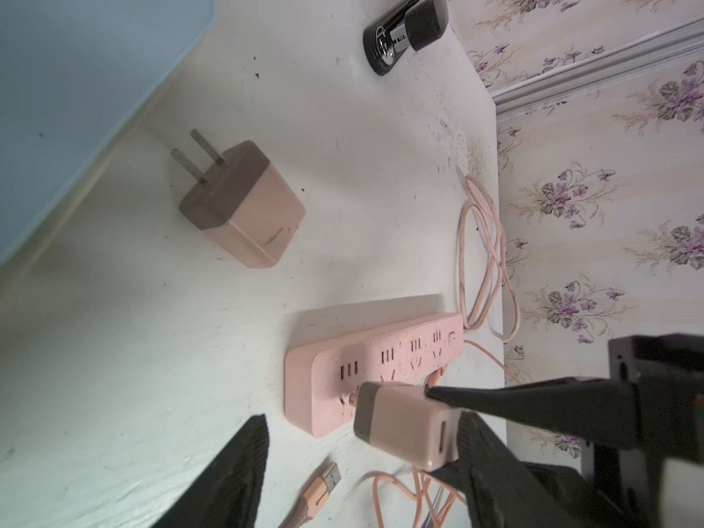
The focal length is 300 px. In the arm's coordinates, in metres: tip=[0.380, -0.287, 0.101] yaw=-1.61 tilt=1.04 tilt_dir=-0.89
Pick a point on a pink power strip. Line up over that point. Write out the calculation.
Pink power strip: pixel (401, 350)
Spot straight below the gripper: (225, 382)
Gap right in the picture: about 0.124 m
Gap up in the picture: about 0.002 m
Picture right, in the arm's axes = (cos(yaw), sin(yaw)) = (cos(-1.61), sin(-1.61)) = (-0.039, -0.999)
Picture up, in the arm's axes = (-sin(yaw), cos(yaw)) = (0.999, -0.039)
Move = gap right * picture right + gap up * picture up = 0.124 * (-0.039, -0.999) + 0.002 * (0.999, -0.039) = (-0.003, -0.124) m
New position = tip + move = (0.380, -0.287) + (-0.003, -0.124) = (0.377, -0.411) m
Length of the move = sqrt((-0.003)^2 + (-0.124)^2) = 0.124 m
Lined up to begin with (within 0.02 m)? 0.124 >= 0.02, so no
